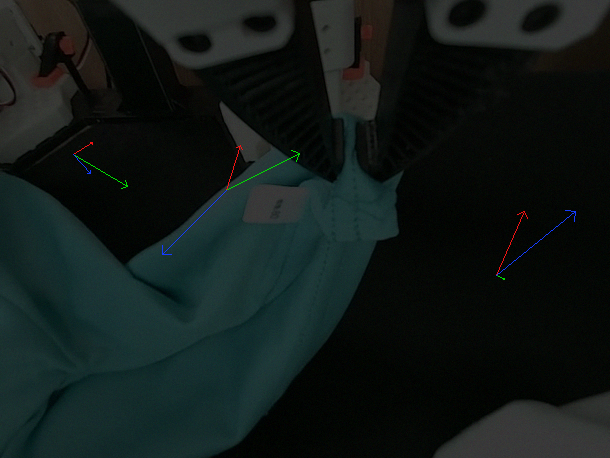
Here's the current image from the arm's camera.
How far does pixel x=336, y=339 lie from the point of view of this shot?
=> Maybe 19.4 cm.
